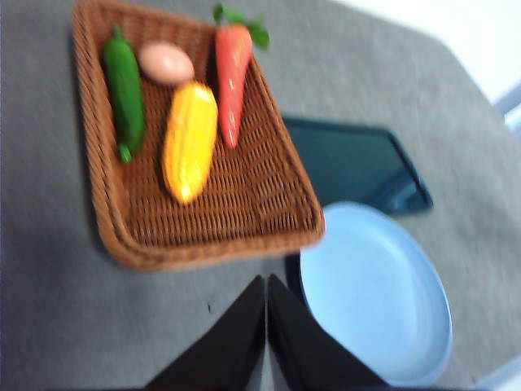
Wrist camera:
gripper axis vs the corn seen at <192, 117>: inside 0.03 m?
No.
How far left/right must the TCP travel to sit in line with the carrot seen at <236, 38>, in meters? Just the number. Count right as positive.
-0.035
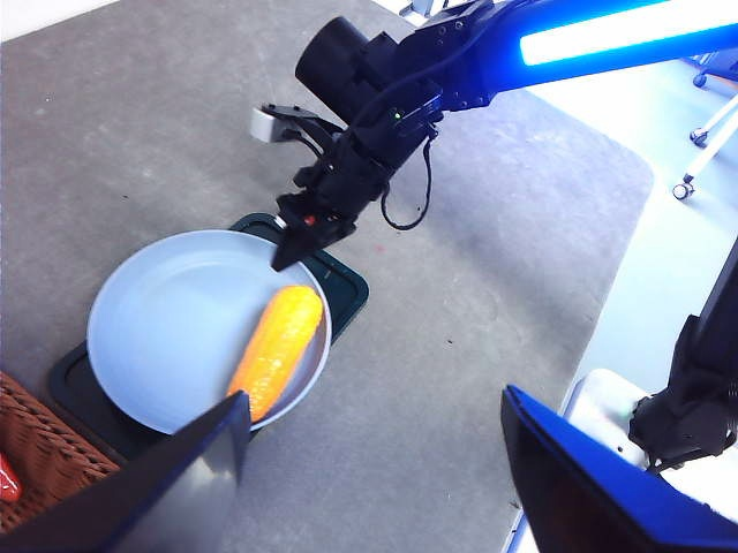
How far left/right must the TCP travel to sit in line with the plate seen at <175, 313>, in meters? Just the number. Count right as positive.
-0.190
